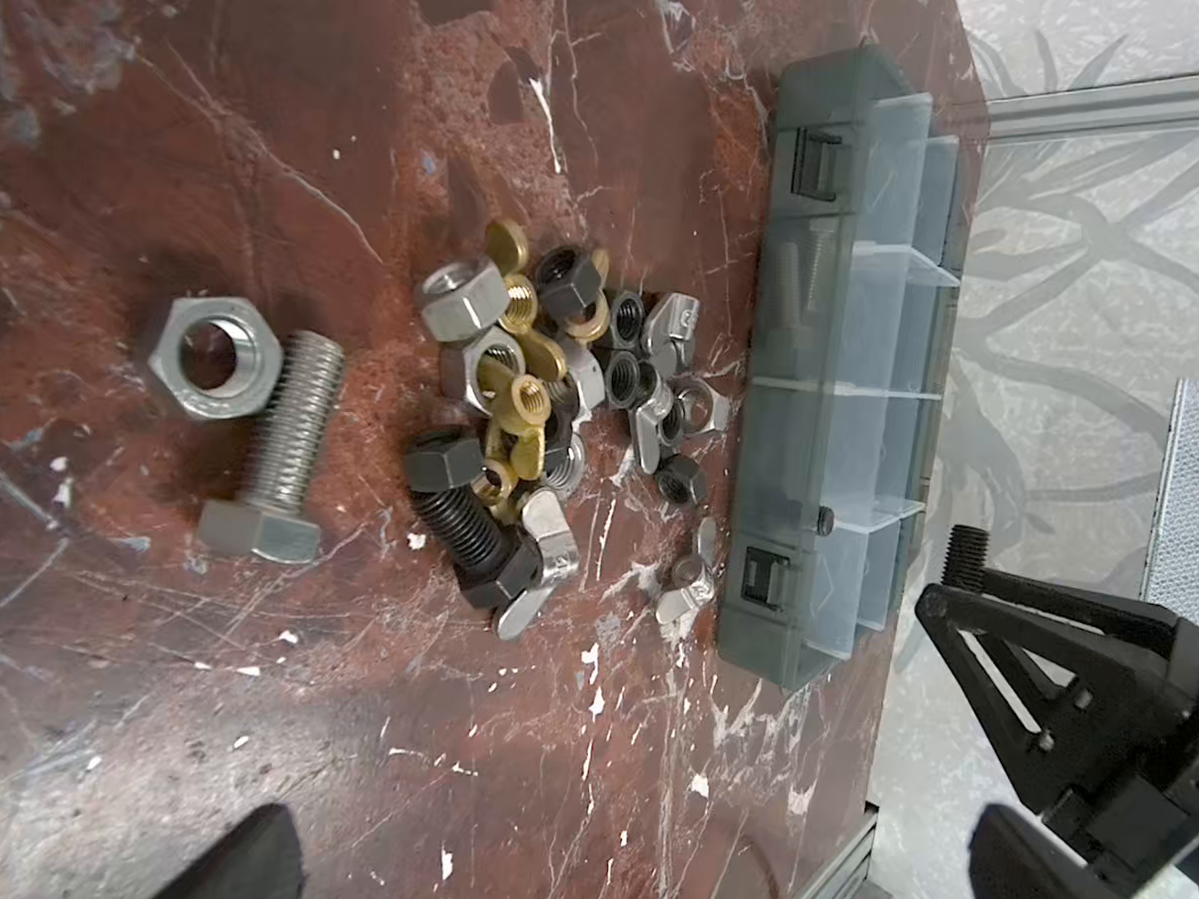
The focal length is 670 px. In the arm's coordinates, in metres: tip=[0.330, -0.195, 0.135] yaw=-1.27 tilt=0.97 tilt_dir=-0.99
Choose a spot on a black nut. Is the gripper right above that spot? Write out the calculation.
Black nut: pixel (442, 452)
Where the gripper would land: (237, 615)
Error right in the image ~ 0.048 m
Error up in the image ~ 0.032 m
Image right, in the arm's axes = (cos(yaw), sin(yaw)) = (cos(-1.27), sin(-1.27)) = (0.296, -0.955)
Image up, in the arm's axes = (-sin(yaw), cos(yaw)) = (0.955, 0.296)
Move = error right * image right + error up * image up = 0.048 * (0.296, -0.955) + 0.032 * (0.955, 0.296) = (0.045, -0.036) m
Goal = tip + move = (0.330, -0.195) + (0.045, -0.036) = (0.375, -0.231) m
Distance to move = sqrt(0.045**2 + (-0.036)**2) = 0.058 m
Lined up (within 0.02 m)? 0.058 >= 0.02, so no
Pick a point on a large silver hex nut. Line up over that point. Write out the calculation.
Large silver hex nut: pixel (238, 399)
Where the gripper would land: (237, 615)
Error right in the image ~ 0.001 m
Error up in the image ~ 0.051 m
Image right, in the arm's axes = (cos(yaw), sin(yaw)) = (cos(-1.27), sin(-1.27)) = (0.296, -0.955)
Image up, in the arm's axes = (-sin(yaw), cos(yaw)) = (0.955, 0.296)
Move = error right * image right + error up * image up = 0.001 * (0.296, -0.955) + 0.051 * (0.955, 0.296) = (0.049, 0.014) m
Goal = tip + move = (0.330, -0.195) + (0.049, 0.014) = (0.379, -0.181) m
Distance to move = sqrt(0.049**2 + 0.014**2) = 0.051 m
Lined up before the move (within 0.02 m)? 0.051 >= 0.02, so no
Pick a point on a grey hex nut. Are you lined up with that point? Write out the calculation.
Grey hex nut: pixel (461, 291)
Where the gripper would land: (237, 615)
Error right in the image ~ 0.054 m
Error up in the image ~ 0.072 m
Image right, in the arm's axes = (cos(yaw), sin(yaw)) = (cos(-1.27), sin(-1.27)) = (0.296, -0.955)
Image up, in the arm's axes = (-sin(yaw), cos(yaw)) = (0.955, 0.296)
Move = error right * image right + error up * image up = 0.054 * (0.296, -0.955) + 0.072 * (0.955, 0.296) = (0.085, -0.030) m
Goal = tip + move = (0.330, -0.195) + (0.085, -0.030) = (0.415, -0.225) m
Distance to move = sqrt(0.085**2 + (-0.030)**2) = 0.090 m
Lined up (within 0.02 m)? 0.090 >= 0.02, so no
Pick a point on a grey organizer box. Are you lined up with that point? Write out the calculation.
Grey organizer box: pixel (798, 559)
Where the gripper would land: (237, 615)
Error right in the image ~ 0.236 m
Error up in the image ~ -0.050 m, after correcting for the viewing angle (in raw pixels, the point is above the landing spot)
Image right, in the arm's axes = (cos(yaw), sin(yaw)) = (cos(-1.27), sin(-1.27)) = (0.296, -0.955)
Image up, in the arm's axes = (-sin(yaw), cos(yaw)) = (0.955, 0.296)
Move = error right * image right + error up * image up = 0.236 * (0.296, -0.955) + (-0.050) * (0.955, 0.296) = (0.022, -0.240) m
Goal = tip + move = (0.330, -0.195) + (0.022, -0.240) = (0.352, -0.435) m
Distance to move = sqrt(0.022**2 + (-0.240)**2) = 0.241 m
Lined up (within 0.02 m)? 0.241 >= 0.02, so no
